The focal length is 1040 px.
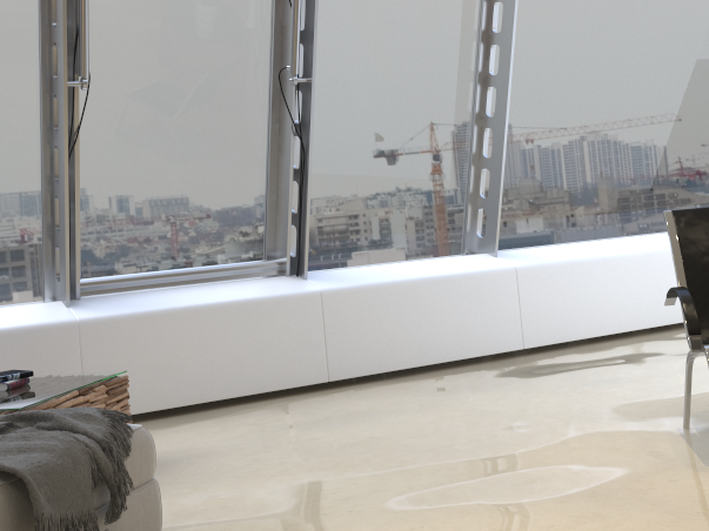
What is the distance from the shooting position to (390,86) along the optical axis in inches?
278

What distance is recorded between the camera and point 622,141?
824 cm

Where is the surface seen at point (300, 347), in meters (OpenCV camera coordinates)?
(-0.34, 0.51, 6.52)

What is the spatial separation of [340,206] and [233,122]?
101 centimetres

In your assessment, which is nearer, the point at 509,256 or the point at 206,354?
the point at 206,354

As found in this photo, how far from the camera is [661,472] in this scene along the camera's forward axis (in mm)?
3950

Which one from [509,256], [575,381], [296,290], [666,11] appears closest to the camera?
[575,381]

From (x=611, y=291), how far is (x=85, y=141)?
3.97 meters

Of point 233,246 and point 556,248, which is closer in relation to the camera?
point 233,246

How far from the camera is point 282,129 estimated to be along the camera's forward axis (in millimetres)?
6634

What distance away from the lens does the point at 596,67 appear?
791 centimetres

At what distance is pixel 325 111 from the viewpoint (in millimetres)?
6862

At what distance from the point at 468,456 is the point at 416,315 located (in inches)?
98.5

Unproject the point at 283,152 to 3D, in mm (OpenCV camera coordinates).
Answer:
(-453, -729, 6652)

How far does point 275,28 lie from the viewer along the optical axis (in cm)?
649

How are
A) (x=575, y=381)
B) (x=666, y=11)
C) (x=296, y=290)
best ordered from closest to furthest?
(x=575, y=381)
(x=296, y=290)
(x=666, y=11)

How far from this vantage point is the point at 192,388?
243 inches

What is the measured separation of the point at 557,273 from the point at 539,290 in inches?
8.4

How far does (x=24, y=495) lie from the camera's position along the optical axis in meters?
2.87

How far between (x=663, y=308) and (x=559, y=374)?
191cm

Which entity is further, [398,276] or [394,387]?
[398,276]

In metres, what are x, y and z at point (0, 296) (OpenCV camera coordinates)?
(-2.09, 0.18, 6.14)

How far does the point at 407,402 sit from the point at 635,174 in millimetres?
3489
